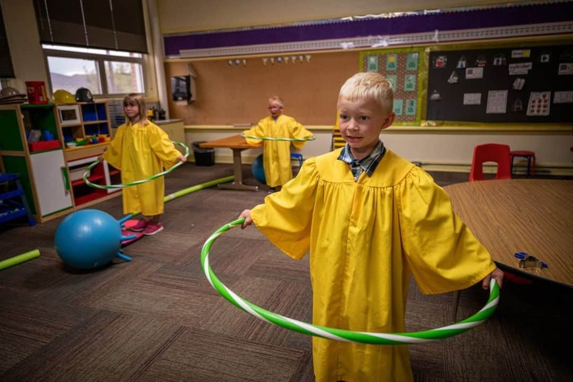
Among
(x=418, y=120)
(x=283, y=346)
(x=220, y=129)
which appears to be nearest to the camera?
(x=283, y=346)

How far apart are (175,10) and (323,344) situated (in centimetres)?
774

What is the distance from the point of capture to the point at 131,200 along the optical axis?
3.98 metres

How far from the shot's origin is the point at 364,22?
6.45m

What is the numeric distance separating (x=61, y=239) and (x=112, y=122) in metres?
3.95

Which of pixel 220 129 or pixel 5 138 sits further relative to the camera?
pixel 220 129

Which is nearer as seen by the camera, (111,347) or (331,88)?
(111,347)

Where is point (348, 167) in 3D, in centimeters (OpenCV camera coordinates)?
(25, -9, 148)

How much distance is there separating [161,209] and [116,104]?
11.6 ft

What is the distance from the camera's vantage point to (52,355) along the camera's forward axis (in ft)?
7.26

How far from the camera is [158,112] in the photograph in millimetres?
7836

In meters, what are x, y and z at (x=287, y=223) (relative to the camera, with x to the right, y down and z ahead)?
(0.00, 0.14, 1.62)

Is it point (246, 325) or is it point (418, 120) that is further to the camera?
point (418, 120)

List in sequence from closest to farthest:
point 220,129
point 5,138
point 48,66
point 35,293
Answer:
point 35,293 < point 5,138 < point 48,66 < point 220,129

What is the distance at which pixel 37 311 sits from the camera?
267 centimetres

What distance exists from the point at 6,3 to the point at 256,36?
3900 mm

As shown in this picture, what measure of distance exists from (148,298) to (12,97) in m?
3.23

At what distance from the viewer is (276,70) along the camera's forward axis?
23.4ft

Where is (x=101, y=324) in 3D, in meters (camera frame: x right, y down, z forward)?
(-1.25, 0.91, 2.50)

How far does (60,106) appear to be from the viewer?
480 cm

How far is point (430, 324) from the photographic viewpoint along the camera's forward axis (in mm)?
2422

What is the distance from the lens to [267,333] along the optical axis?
2369 millimetres

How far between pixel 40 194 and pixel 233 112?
13.3 feet
